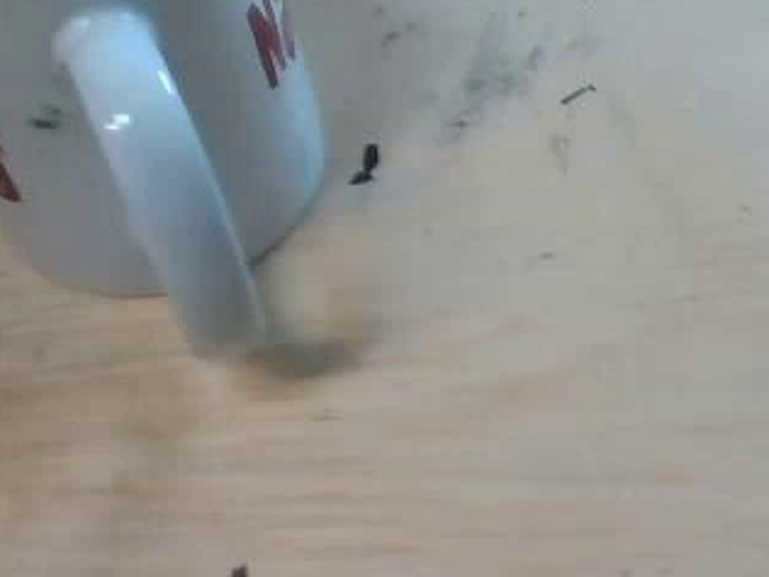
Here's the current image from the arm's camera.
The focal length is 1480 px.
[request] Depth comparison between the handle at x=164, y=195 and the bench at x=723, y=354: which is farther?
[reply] The bench, it's more distant.
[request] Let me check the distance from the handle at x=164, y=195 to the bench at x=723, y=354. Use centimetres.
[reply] I'd say 12.5 cm.
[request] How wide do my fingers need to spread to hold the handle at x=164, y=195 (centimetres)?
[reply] Just about 1.7 cm.
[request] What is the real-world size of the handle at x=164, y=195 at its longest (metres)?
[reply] My estimate is 0.070 m.
